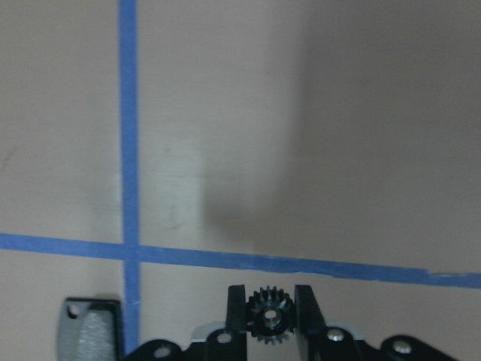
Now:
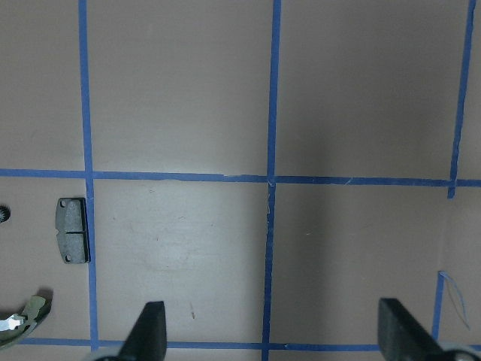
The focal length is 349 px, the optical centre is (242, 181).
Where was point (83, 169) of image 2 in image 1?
[118, 241]
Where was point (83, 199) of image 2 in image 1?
[118, 304]
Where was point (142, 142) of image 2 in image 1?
[256, 189]
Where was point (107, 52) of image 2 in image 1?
out of view
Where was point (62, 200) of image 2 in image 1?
[71, 303]
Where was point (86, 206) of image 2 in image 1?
[124, 318]
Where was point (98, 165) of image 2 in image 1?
[155, 233]
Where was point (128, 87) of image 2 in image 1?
[234, 62]
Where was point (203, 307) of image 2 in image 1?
out of view
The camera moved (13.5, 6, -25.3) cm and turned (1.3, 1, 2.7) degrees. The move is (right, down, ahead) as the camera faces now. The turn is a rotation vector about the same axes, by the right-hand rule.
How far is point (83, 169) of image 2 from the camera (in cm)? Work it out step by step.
Same point in image 1: (118, 241)
Lens distortion: small
Without the rotation = (118, 241) rotated by (-1.3, -1, -2.7) degrees = (114, 256)
Disparity in y = 256 - 169 = 87 px
Pixels from centre = 256 - 181 = 75 px
Depth = (focal length · move down - pixels from centre · move ahead) / disparity = (349 · 6 - 75 · (-25.3)) / 87 = (2094 - (-1897.5)) / 87 = 3991.5 / 87 = 45.9 cm
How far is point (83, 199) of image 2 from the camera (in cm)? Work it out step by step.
Same point in image 1: (118, 304)
Lens distortion: small
Without the rotation = (118, 304) rotated by (-1.3, -1, -2.7) degrees = (116, 320)
Disparity in y = 320 - 199 = 121 px
Pixels from centre = 320 - 181 = 139 px
Depth = (focal length · move down - pixels from centre · move ahead) / disparity = (349 · 6 - 139 · (-25.3)) / 121 = (2094 - (-3516.7)) / 121 = 5610.7 / 121 = 46.4 cm
